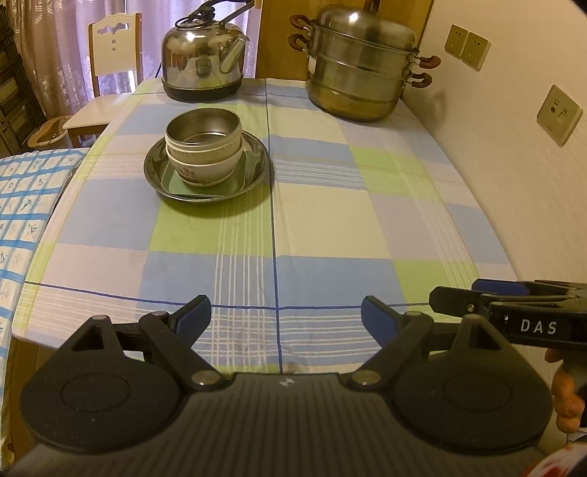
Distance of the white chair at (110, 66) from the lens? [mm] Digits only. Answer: 1187
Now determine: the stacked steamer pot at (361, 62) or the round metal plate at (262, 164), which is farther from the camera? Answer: stacked steamer pot
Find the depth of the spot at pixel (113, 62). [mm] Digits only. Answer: 1171
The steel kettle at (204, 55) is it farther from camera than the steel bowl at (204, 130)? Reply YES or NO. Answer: YES
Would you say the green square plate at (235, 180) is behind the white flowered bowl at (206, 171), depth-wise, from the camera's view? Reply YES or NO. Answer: YES
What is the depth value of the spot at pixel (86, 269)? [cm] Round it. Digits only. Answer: 31
